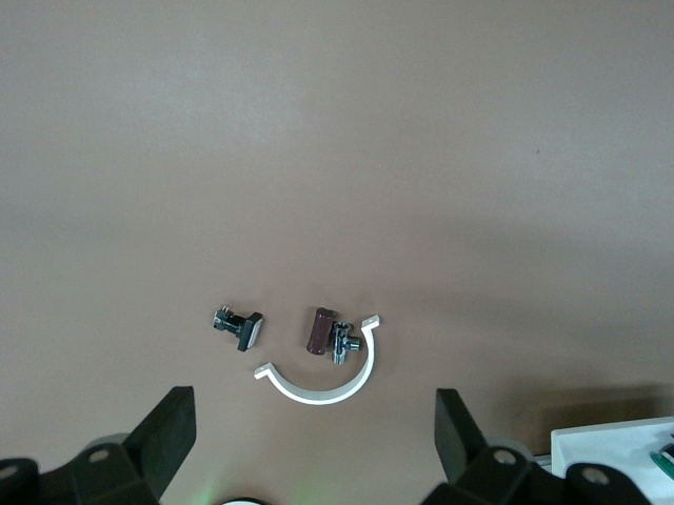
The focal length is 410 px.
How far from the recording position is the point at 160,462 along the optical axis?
0.401ft

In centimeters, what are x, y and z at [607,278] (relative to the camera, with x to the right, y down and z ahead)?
(37.2, 3.0, 56.5)

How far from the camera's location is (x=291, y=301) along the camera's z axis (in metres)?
0.59

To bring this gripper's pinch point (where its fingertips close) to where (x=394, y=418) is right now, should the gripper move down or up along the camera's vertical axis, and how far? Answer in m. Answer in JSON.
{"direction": "down", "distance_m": 0.186}

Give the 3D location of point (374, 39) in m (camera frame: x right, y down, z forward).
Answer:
(0.042, -0.269, 0.500)

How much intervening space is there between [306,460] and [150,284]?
367mm

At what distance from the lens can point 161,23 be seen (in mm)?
503

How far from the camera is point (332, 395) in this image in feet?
1.98

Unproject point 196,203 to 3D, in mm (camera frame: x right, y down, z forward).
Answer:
(-196, -73, 556)

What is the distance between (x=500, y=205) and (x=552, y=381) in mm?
281

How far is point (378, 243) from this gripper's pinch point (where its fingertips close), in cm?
41.1

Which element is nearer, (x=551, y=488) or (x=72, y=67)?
(x=551, y=488)

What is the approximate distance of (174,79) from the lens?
1.700 ft

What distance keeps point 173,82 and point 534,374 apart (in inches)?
25.46

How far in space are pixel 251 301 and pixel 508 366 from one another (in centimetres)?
39.0

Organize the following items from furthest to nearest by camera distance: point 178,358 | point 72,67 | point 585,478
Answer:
point 178,358, point 72,67, point 585,478

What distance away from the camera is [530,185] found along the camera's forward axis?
1.763ft

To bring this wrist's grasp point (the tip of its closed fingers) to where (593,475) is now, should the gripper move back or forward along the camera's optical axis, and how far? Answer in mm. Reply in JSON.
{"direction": "back", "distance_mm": 69}

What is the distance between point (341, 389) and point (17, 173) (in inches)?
21.45

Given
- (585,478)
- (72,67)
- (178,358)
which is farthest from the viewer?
(178,358)

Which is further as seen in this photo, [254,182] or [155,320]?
[155,320]

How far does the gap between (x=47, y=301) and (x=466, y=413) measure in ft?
2.18

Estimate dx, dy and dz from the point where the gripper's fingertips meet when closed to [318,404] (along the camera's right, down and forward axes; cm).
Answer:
(-2.2, 15.7, 44.0)

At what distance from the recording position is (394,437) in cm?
63.4

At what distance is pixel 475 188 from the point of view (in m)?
0.54

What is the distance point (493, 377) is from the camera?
60.6 centimetres
